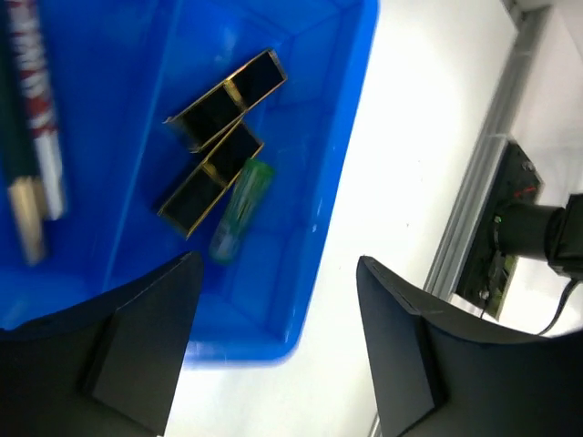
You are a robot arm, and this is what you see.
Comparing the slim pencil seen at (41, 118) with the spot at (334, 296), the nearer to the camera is the slim pencil seen at (41, 118).
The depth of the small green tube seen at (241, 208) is 21.5 cm.
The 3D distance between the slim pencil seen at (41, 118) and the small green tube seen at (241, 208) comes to 10.8 cm.
